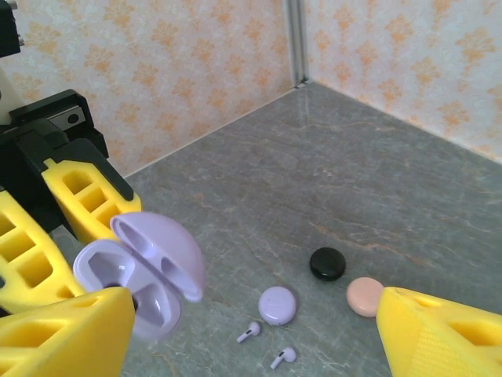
To place the pink disc near (x=365, y=290) at the earbud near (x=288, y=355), which direction across the image would it travel, left or right? Format: JSON
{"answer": "left"}
Should the robot shift its gripper right or left to make more space between the gripper and the lilac disc near (x=278, y=301)? Format: JSON
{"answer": "left"}
Moving the gripper 31 centimeters ahead, are its fingertips carried past the earbud? Format: JSON
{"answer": true}
Compared with the lilac disc near (x=278, y=301), which side is the lilac case near (x=155, y=259) on in the image, left or right? Format: JSON
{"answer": "left"}
Which way, up or down in the image, would the earbud have to slide to end up at the pink disc near (x=365, y=290)? Format: JSON
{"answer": "up"}
The earbud won't move. To reach it, does the lilac case near (x=155, y=259) go up or down in the image? Format: JSON
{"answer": "down"}
Is the earbud a place that the lilac case near (x=155, y=259) reaches by moving closer to the camera or farther from the camera? Format: JSON
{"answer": "farther"}
